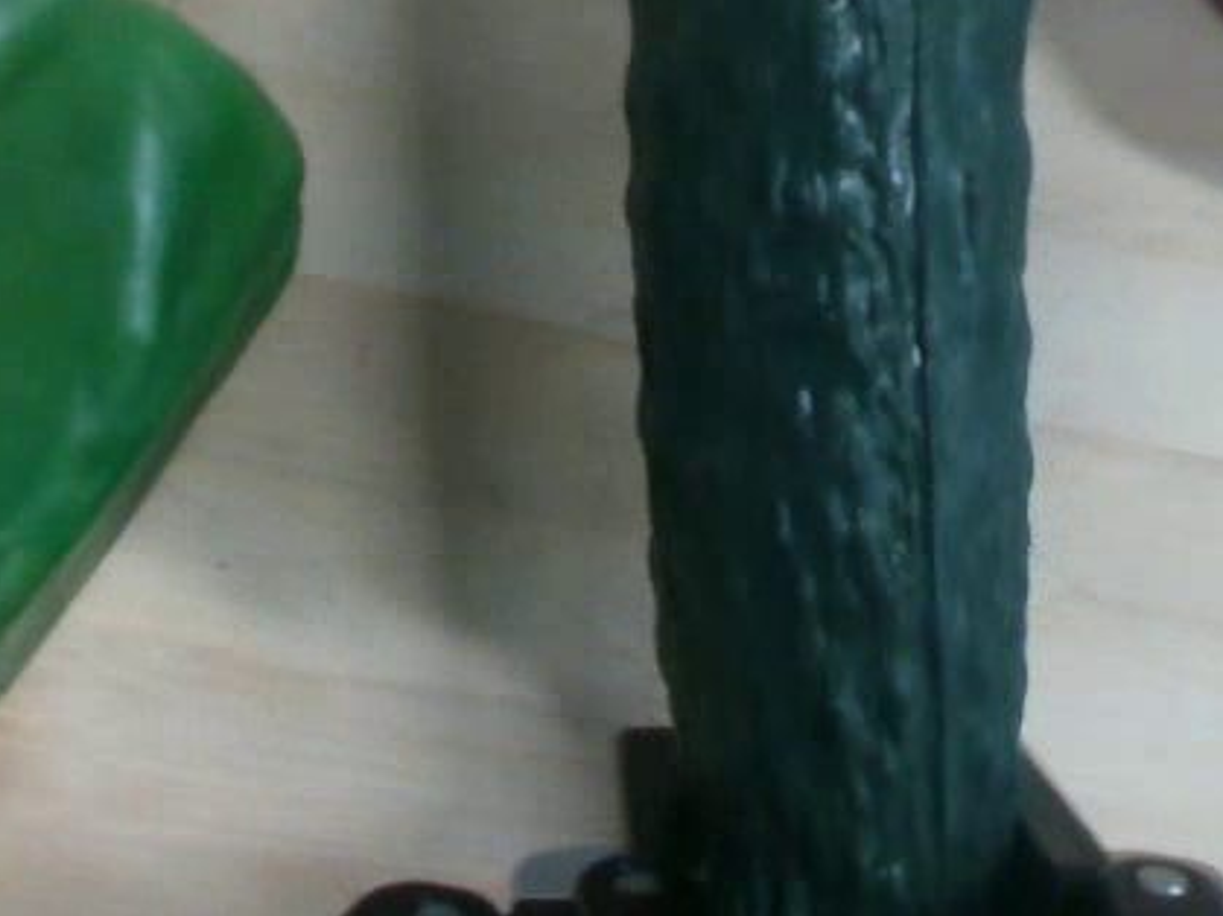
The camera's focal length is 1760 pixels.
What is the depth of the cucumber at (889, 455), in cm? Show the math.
Physical size ≈ 3.2 cm
Opposite edges: (643, 455), (1031, 455)
Size in pixels = 1031 - 643 = 388 px
Depth = focal length · physical size / size in pixels = 1760 · 3.2 / 388 = 14.5 cm
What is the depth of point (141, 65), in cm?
18.5
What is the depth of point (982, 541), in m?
0.14
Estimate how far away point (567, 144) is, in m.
0.23
